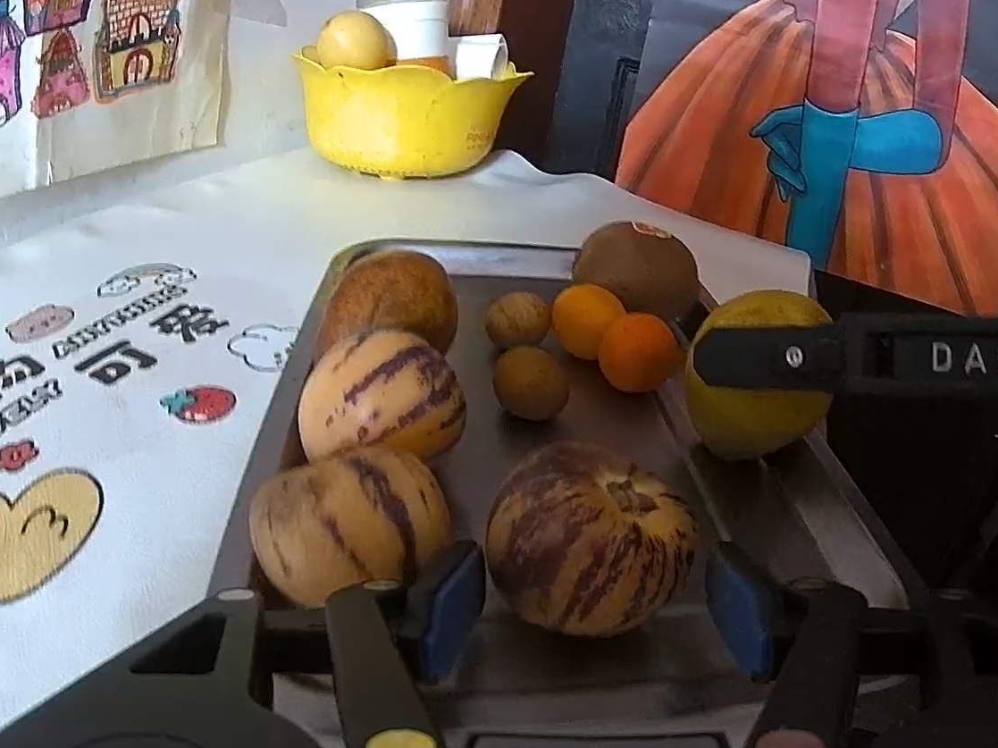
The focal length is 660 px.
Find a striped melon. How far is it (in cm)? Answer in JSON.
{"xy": [590, 535], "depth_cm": 13.1}
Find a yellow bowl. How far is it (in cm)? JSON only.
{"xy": [411, 120], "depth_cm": 46.6}
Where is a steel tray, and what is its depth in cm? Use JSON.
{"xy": [775, 500], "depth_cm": 23.4}
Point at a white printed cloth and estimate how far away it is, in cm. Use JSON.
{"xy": [98, 348], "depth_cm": 23.4}
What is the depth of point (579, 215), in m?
0.517
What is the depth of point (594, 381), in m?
0.289
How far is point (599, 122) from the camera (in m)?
0.825
